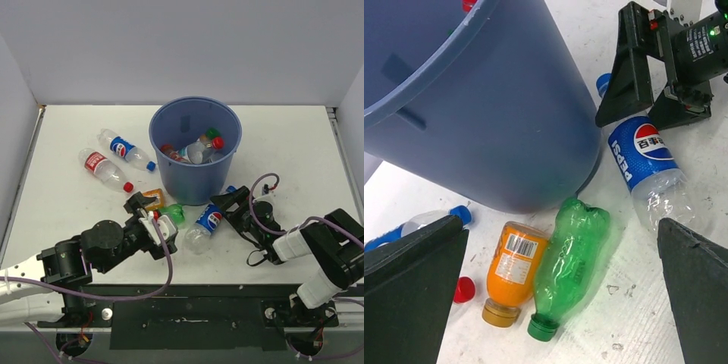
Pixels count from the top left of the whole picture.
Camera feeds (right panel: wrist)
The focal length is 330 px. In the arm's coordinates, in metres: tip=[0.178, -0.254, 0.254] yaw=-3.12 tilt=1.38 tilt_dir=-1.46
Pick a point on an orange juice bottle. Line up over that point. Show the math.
Orange juice bottle: pixel (512, 267)
Going straight down, the gripper lands at: (658, 300)
Gap right in the image ≈ -0.148 m
Gap up in the image ≈ 0.034 m
Image right, in the arm's axes = (cos(yaw), sin(yaw)) = (cos(-3.12), sin(-3.12)) = (-1.000, -0.022)
Image up, in the arm's axes = (-sin(yaw), cos(yaw)) = (0.022, -1.000)
Move = gap right * image right + gap up * image up = -0.148 * (-1.000, -0.022) + 0.034 * (0.022, -1.000) = (0.149, -0.031) m
Target = tip + move = (0.178, -0.254) + (0.149, -0.031) = (0.327, -0.285) m
Length of the move = sqrt(0.149^2 + (-0.031)^2) = 0.152 m
Already lined up (within 0.02 m)? 0.152 >= 0.02, so no
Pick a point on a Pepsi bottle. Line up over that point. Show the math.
Pepsi bottle: pixel (649, 170)
Going straight down, the gripper lands at: (658, 300)
Gap right in the image ≈ 0.015 m (as if seen from straight overhead; perspective puts the point's pixel left of the landing spot)
Gap up in the image ≈ 0.124 m
Image right, in the arm's axes = (cos(yaw), sin(yaw)) = (cos(-3.12), sin(-3.12)) = (-1.000, -0.022)
Image up, in the arm's axes = (-sin(yaw), cos(yaw)) = (0.022, -1.000)
Move = gap right * image right + gap up * image up = 0.015 * (-1.000, -0.022) + 0.124 * (0.022, -1.000) = (-0.012, -0.124) m
Target = tip + move = (0.178, -0.254) + (-0.012, -0.124) = (0.166, -0.378) m
Length of the move = sqrt((-0.012)^2 + (-0.124)^2) = 0.125 m
Already lined up (within 0.02 m)? 0.125 >= 0.02, so no
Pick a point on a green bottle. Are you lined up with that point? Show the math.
Green bottle: pixel (573, 262)
Going straight down, the gripper lands at: (658, 300)
Gap right in the image ≈ -0.079 m
Gap up in the image ≈ 0.037 m
Image right, in the arm's axes = (cos(yaw), sin(yaw)) = (cos(-3.12), sin(-3.12)) = (-1.000, -0.022)
Image up, in the arm's axes = (-sin(yaw), cos(yaw)) = (0.022, -1.000)
Move = gap right * image right + gap up * image up = -0.079 * (-1.000, -0.022) + 0.037 * (0.022, -1.000) = (0.080, -0.035) m
Target = tip + move = (0.178, -0.254) + (0.080, -0.035) = (0.258, -0.289) m
Length of the move = sqrt(0.080^2 + (-0.035)^2) = 0.087 m
Lined up (within 0.02 m)? 0.087 >= 0.02, so no
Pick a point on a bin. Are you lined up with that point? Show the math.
Bin: pixel (456, 106)
Going straight down, the gripper lands at: (658, 300)
Gap right in the image ≈ -0.089 m
Gap up in the image ≈ 0.104 m
Image right, in the arm's axes = (cos(yaw), sin(yaw)) = (cos(-3.12), sin(-3.12)) = (-1.000, -0.022)
Image up, in the arm's axes = (-sin(yaw), cos(yaw)) = (0.022, -1.000)
Move = gap right * image right + gap up * image up = -0.089 * (-1.000, -0.022) + 0.104 * (0.022, -1.000) = (0.091, -0.102) m
Target = tip + move = (0.178, -0.254) + (0.091, -0.102) = (0.269, -0.356) m
Length of the move = sqrt(0.091^2 + (-0.102)^2) = 0.137 m
Lined up (within 0.02 m)? 0.137 >= 0.02, so no
